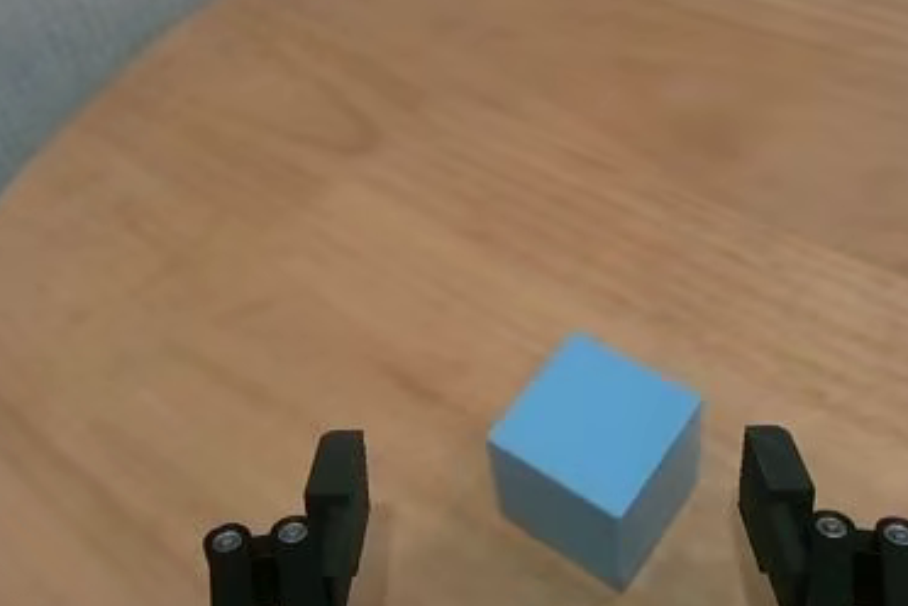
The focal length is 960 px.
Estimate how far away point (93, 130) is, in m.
0.309
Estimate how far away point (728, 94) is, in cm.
28.8
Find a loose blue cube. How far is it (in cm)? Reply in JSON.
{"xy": [596, 455], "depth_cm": 17.2}
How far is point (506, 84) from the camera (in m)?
0.303
